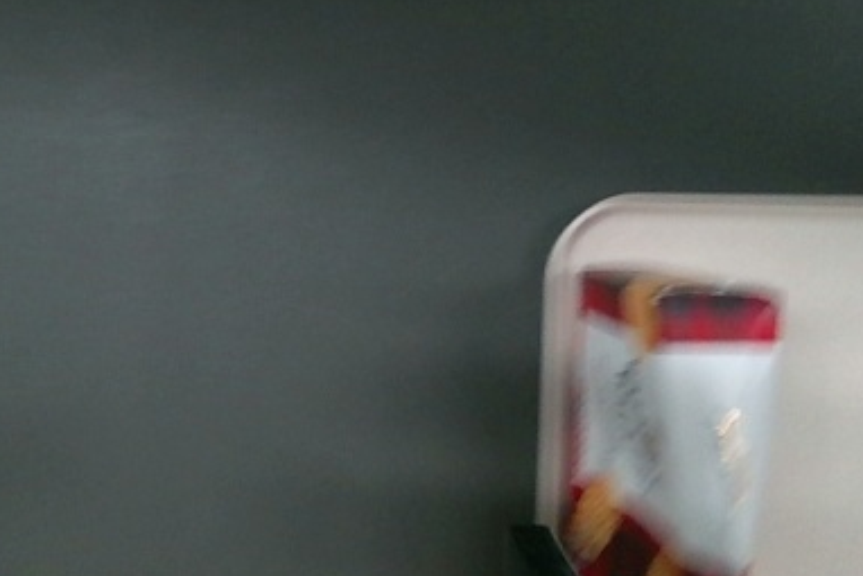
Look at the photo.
How far sideways must you move the gripper to be aligned with the box at (667, 459)? Reply in plain English. Answer: Should be 14.1 cm to the right.
What's the along-axis gap between the gripper tips and the box at (667, 459)? Reply in plain English. Answer: About 14.0 cm.
